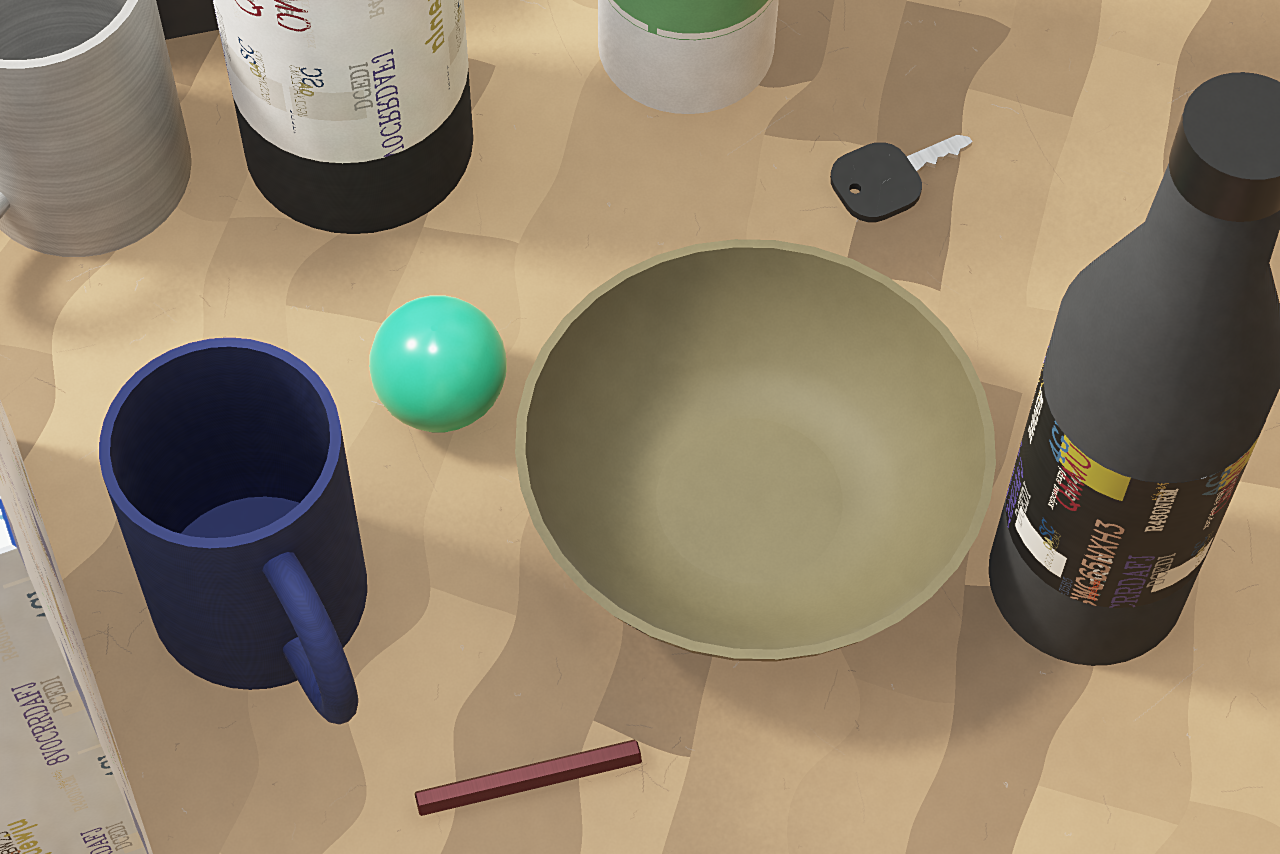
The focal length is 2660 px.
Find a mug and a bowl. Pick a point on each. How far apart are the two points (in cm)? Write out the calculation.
Mug: at (230, 476), depth ≈ 79.6 cm
Bowl: at (755, 449), depth ≈ 82.0 cm
Gap in the image plane ≈ 15.9 cm
Depth gap = 82.0 − 79.6 = 2.4 cm
Distance = √(gap in the image plane² + depth gap²) = √(15.9² + 2.4²) = 16.1 cm
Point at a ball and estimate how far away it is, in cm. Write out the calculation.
Pixel: (437, 363)
Edge pixels: (369, 363), (505, 363)
Size in the image = 505 − 369 = 136 px
Physical size ≈ 4.1 cm
Distance from the camera = focal length × physical size / size in the image = 2660 × 4.1 / 136 = 80.2 cm
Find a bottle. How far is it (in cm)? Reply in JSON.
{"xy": [1150, 395], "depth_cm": 66.3}
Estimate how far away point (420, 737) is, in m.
0.776
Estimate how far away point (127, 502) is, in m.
0.709
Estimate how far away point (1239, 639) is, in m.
0.795
